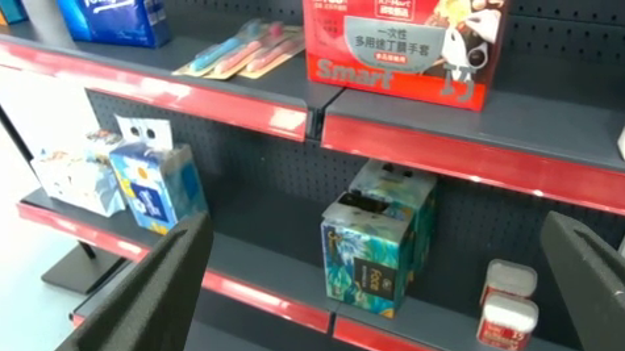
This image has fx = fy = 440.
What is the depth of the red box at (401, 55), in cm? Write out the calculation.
Actual span ≈ 23.0 cm
Endpoints: (307, 55), (498, 55)
Apparent span = 498 − 307 = 191 px
Depth = focal length × actual span / apparent span = 440 × 23.0 / 191 = 53.0 cm
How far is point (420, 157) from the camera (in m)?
0.486
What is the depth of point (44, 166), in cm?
90.9
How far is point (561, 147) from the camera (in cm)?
45.0
